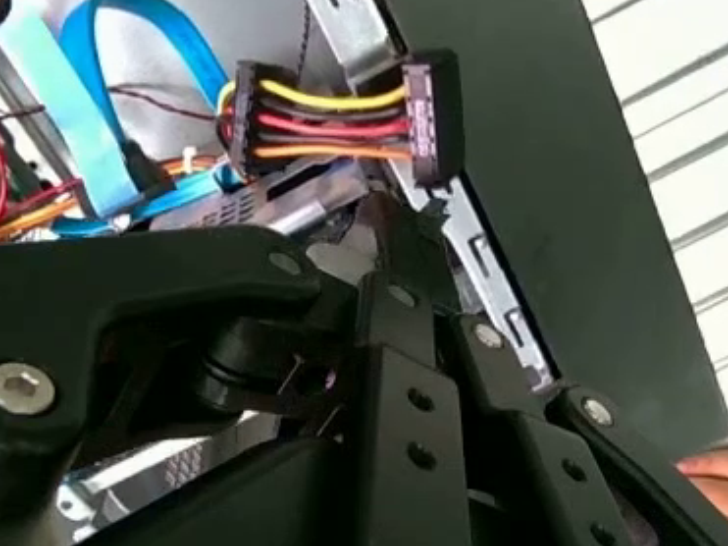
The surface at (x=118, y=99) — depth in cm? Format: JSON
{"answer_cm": 32.3}
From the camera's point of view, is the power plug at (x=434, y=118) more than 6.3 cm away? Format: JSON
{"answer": true}
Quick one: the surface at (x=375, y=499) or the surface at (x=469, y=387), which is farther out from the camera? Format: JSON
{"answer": "surface at (x=469, y=387)"}
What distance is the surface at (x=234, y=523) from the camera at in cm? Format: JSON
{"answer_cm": 7.4}
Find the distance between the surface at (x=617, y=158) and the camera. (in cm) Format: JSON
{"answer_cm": 17.1}
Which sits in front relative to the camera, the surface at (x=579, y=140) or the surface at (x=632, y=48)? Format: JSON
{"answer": "surface at (x=579, y=140)"}
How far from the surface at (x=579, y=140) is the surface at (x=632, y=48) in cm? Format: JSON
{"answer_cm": 19.8}
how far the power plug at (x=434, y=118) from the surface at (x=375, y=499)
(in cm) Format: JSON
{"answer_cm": 9.1}
